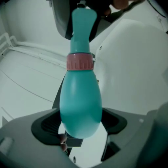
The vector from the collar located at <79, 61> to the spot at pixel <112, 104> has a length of 22.6 cm.
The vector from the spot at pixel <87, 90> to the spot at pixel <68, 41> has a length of 85.0 cm.
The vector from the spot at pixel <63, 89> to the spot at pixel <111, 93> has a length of 23.2 cm.
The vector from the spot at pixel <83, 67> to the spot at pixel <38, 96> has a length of 67.1 cm.
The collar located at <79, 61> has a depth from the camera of 5.9 cm.
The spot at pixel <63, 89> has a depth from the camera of 7.3 cm.
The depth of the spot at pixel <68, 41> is 57.9 cm.
